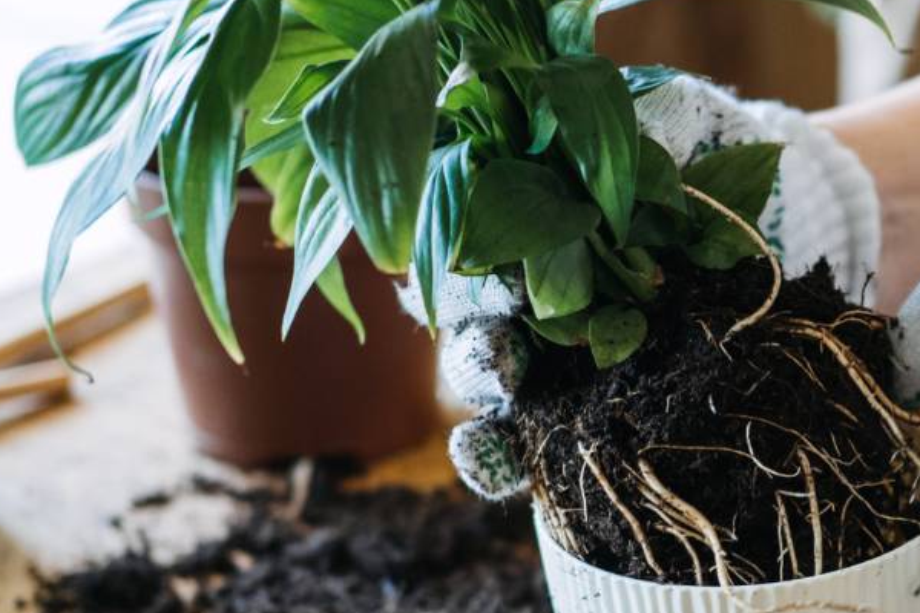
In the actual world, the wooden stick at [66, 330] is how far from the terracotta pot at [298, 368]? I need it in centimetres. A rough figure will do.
Best guess: 16 centimeters.
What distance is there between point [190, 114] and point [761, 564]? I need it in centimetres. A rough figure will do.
That's roughly 18 centimeters.
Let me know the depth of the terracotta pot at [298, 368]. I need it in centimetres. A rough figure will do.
About 94 centimeters.
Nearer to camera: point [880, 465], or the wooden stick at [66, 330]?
The closer one is point [880, 465].
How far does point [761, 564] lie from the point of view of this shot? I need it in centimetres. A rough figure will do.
The camera is 67 centimeters from point [761, 564].
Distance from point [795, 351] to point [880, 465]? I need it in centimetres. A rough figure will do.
Approximately 4 centimeters.
